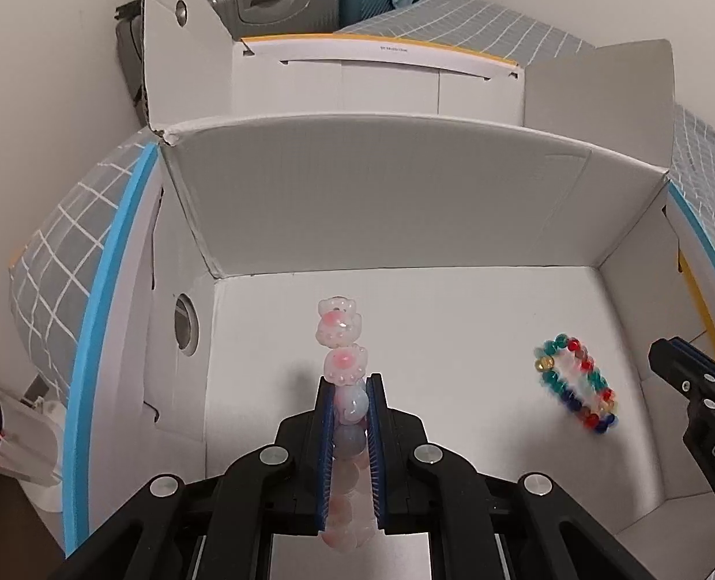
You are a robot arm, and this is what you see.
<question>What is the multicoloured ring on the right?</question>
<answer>a beaded bracelet</answer>
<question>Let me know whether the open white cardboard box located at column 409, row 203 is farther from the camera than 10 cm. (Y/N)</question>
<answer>Y.</answer>
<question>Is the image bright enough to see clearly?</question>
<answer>Yes, the lighting is soft and the main objects are easy to see.</answer>
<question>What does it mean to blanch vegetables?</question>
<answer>boil briefly, then cool in ice water</answer>
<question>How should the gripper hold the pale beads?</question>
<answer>gently, without squeezing hard</answer>
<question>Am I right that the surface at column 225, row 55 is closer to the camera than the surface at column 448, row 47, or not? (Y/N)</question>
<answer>Y.</answer>
